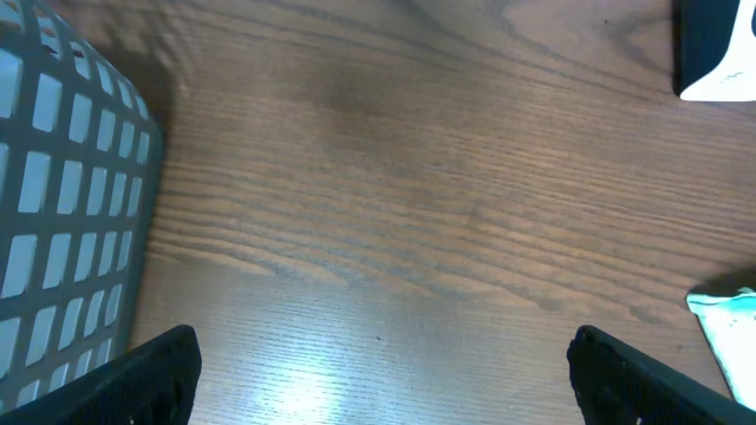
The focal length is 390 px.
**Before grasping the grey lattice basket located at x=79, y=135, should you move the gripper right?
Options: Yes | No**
No

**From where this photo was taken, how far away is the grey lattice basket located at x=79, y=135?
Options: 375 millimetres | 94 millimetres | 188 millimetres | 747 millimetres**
188 millimetres

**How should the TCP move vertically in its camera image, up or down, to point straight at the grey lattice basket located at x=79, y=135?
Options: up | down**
up

